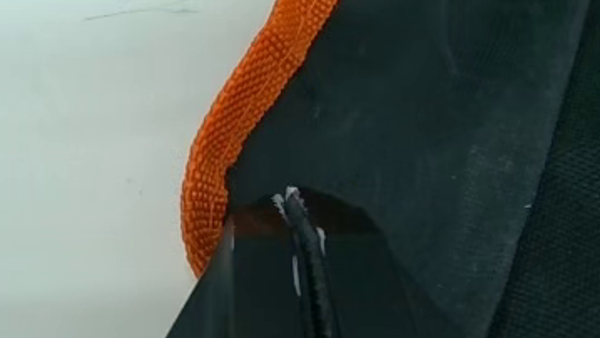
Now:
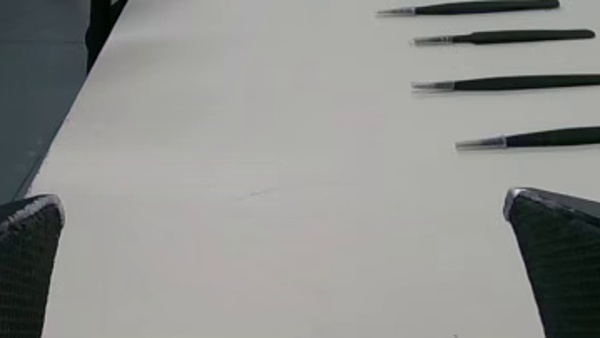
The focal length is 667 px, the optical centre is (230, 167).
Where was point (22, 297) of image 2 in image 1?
on the gripper
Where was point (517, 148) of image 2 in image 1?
out of view
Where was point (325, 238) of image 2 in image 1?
out of view
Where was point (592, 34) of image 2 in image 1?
out of view
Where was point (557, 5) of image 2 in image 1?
out of view
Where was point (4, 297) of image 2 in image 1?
on the gripper
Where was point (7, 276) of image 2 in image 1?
on the gripper
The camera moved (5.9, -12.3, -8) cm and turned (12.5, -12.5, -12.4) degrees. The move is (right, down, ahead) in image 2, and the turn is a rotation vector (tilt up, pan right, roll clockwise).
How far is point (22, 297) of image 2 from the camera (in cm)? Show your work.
In image 1: it moves with the camera, so can't triangulate
Depth by eye ≈ 8.4 cm
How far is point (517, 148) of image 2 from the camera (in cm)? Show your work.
In image 1: out of view, so can't triangulate
Depth by eye ≈ 32.7 cm
